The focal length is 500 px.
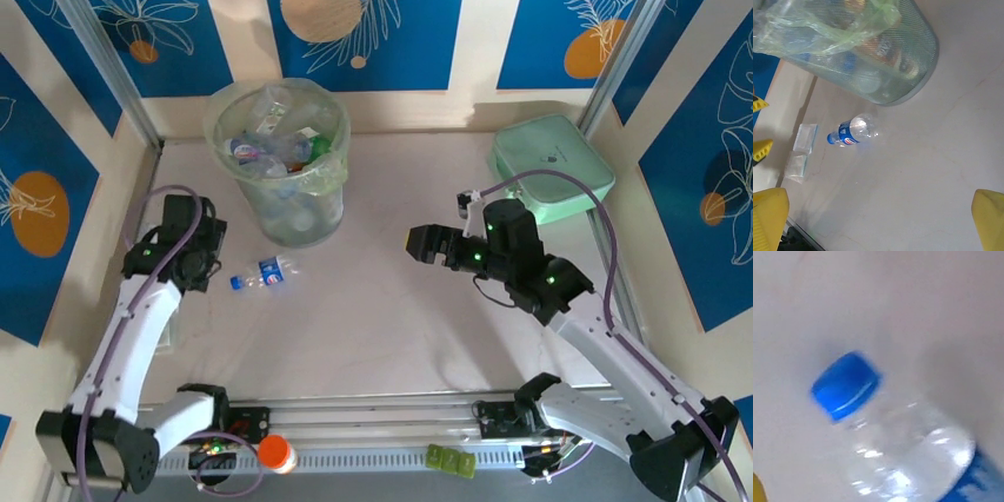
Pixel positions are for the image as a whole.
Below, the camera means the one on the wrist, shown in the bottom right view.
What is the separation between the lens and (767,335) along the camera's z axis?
256 mm

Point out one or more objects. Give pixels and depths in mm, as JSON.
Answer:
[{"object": "bottle", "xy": [922, 483], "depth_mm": 238}]

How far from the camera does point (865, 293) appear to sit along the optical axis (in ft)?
0.88

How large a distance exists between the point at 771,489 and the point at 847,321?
9.1 centimetres

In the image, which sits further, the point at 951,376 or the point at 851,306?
the point at 951,376

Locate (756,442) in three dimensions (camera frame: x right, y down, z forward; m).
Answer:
(-0.058, 0.031, 0.264)

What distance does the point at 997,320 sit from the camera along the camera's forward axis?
0.30 metres

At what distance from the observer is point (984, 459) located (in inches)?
9.90

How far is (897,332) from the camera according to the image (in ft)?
0.91

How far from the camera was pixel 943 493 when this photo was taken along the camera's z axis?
0.781 feet

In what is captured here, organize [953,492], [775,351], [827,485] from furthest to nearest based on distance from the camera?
1. [827,485]
2. [775,351]
3. [953,492]

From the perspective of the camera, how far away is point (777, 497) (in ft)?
0.89

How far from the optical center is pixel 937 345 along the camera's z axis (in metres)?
0.29

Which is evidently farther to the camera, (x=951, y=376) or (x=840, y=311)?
(x=951, y=376)

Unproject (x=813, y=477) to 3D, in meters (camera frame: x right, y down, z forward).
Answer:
(-0.032, 0.051, 0.276)

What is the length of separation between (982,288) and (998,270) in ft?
0.05

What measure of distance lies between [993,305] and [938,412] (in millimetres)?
73

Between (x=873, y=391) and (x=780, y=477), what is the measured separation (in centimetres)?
7.1
